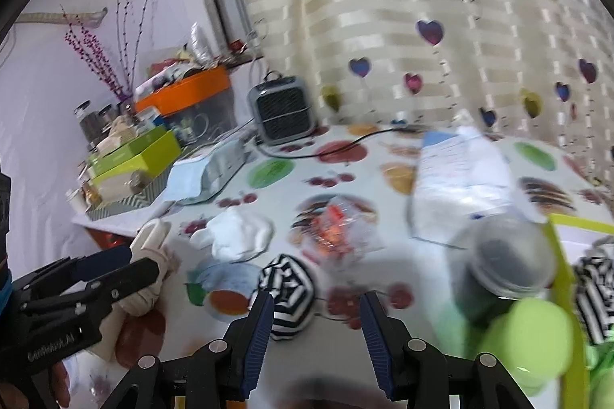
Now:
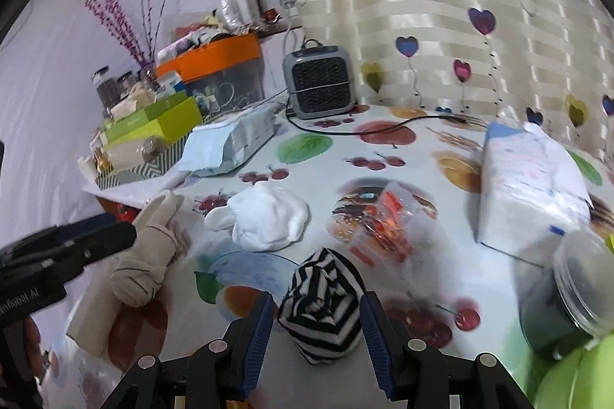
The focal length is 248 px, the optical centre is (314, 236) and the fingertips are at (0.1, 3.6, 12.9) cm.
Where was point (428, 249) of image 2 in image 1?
[364, 247]
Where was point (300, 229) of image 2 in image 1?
[265, 242]
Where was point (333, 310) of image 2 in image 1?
[288, 297]
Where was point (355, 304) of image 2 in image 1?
[306, 293]
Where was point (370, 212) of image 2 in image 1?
[315, 223]
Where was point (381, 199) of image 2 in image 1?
[326, 211]
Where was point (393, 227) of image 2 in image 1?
[335, 232]
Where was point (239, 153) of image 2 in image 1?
[214, 183]
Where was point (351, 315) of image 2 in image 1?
[303, 301]
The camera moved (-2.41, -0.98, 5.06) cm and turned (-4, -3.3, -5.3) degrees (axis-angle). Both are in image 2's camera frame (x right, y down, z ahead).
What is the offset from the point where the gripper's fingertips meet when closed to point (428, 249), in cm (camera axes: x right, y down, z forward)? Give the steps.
Match in image 1: (364, 247)
Lens distortion: too large to triangulate
Depth by eye ≈ 16.8 cm
Right of the camera ≈ 8.4 cm
Down from the camera ≈ 1.0 cm
Offset = (right, down, depth) − fingertips = (8.4, 1.0, 16.8) − (0.1, 3.6, 12.9) = (8.3, -2.6, 3.9) cm
Would the fingertips close on that exact spot? no
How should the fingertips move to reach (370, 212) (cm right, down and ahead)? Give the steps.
Match in image 1: (315, 223)
Lens distortion: small
Corrected for the turn = (315, 223) rotated by (4, 3.3, 5.3) degrees = (331, 206)
Parallax in x = 331 − 370 = -39 px
Pixels from centre = 331 − 314 = 17 px
Depth = (focal length × move right − pixels from centre × move ahead) ÷ parallax = (248 × (-2.41) − 17 × 5.06) ÷ (-39) = (-597.68 − 86.02) ÷ (-39) = -683.7 ÷ (-39) = 17.5 cm
Right of the camera = (x − centre x) × depth ÷ focal length = (370 − 314) × 17.5 ÷ 248 = 4.0 cm
Down from the camera = (y − centre y) × depth ÷ focal length = (212 − 236) × 17.5 ÷ 248 = -1.7 cm
Offset = (right, down, depth) − fingertips = (4.0, -1.7, 17.5) − (0.1, 3.6, 12.9) = (3.9, -5.3, 4.6) cm
Would the fingertips close on that exact spot? no
